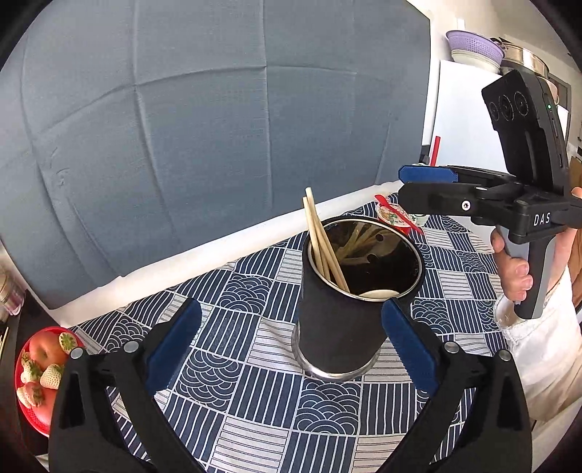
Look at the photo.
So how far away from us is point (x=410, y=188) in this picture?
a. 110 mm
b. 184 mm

a

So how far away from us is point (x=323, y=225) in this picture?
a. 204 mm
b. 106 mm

a

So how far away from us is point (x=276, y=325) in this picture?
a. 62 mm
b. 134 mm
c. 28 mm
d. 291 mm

d

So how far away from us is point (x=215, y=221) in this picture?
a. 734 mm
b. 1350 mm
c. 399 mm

c

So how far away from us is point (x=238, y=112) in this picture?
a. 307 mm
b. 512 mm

a

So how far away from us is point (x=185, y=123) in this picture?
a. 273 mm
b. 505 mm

a

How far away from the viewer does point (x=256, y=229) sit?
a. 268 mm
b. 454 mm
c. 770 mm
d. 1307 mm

b

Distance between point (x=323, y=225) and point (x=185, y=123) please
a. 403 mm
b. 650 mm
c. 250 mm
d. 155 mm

c

